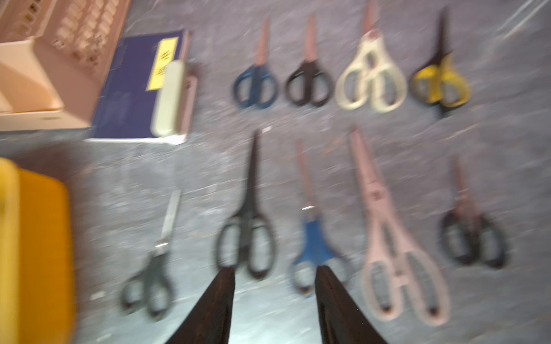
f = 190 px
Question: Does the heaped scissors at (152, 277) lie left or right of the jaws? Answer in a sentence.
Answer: To center on the heaped scissors at (152, 277), the arm must translate left.

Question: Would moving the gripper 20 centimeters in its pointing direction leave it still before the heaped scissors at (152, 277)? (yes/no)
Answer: No.

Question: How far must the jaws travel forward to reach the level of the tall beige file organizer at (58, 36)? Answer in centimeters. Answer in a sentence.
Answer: The tall beige file organizer at (58, 36) lies ahead of the gripper tips, along the gripper axis, by 24.2 centimeters.

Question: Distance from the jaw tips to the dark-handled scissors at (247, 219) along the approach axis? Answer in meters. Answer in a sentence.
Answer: The forward distance from the fingertips along the tool axis to the dark-handled scissors at (247, 219) is 0.125 meters.

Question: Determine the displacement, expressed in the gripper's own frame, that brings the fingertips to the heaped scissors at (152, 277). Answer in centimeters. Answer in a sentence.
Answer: In the end effector's own frame, reaching the heaped scissors at (152, 277) takes a move of 14.8 centimeters to the left, 12.7 centimeters down and 9.3 centimeters forward.

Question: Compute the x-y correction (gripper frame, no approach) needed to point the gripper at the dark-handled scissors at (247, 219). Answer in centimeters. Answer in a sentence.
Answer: The in-plane displacement from the gripper axis to the dark-handled scissors at (247, 219) amounts to 3.2 centimeters to the left and 6.9 centimeters down.

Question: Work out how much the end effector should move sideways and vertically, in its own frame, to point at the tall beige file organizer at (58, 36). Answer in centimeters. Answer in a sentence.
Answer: In the end effector's frame, pointing the fingers straight at the tall beige file organizer at (58, 36) calls for a shift of 29.1 centimeters to the left and 12.3 centimeters up.

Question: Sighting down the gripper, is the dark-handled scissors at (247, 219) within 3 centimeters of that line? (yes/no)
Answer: No.

